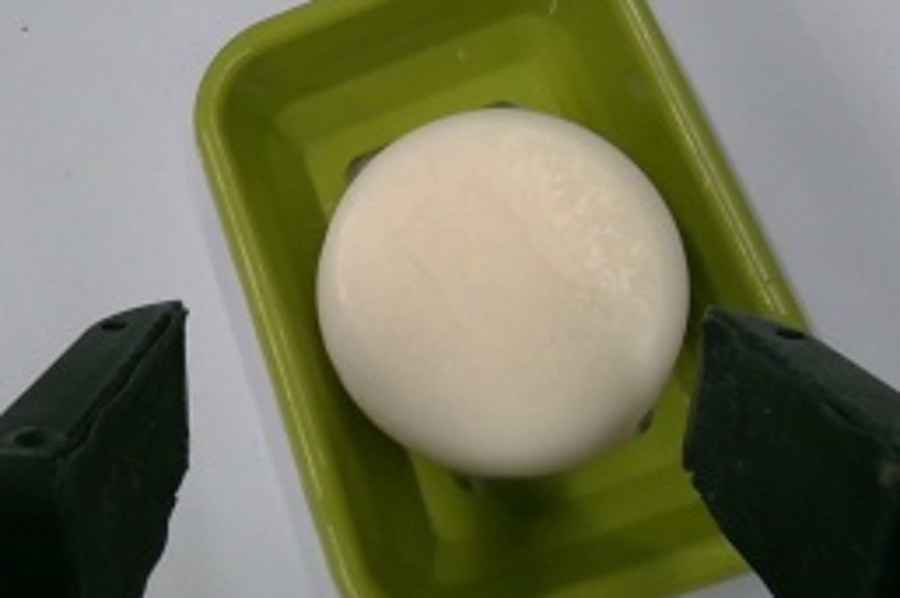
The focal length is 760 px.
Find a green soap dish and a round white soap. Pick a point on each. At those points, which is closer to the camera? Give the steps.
Green soap dish: pixel (278, 138), depth ~ 16.9 cm
Round white soap: pixel (499, 292), depth ~ 12.5 cm
Depths: 12.5 < 16.9
Answer: round white soap
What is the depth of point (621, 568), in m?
0.128
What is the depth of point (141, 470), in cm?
7.9
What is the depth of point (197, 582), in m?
0.170
